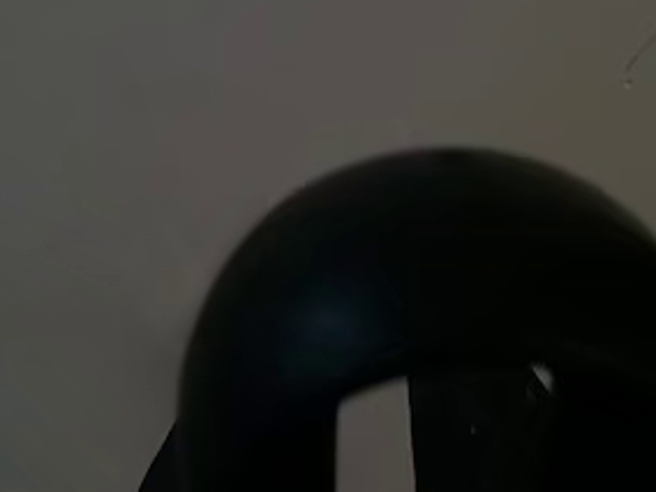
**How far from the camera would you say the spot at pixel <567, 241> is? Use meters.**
About 0.057 m.

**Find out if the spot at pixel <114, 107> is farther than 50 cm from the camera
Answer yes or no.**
No

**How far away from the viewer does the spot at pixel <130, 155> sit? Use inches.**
It's 14.7 in away.

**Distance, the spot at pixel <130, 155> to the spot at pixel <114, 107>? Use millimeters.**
Just about 25 mm.

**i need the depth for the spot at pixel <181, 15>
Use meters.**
Maybe 0.319 m.

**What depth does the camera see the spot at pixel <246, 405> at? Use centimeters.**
6.2 cm, roughly.

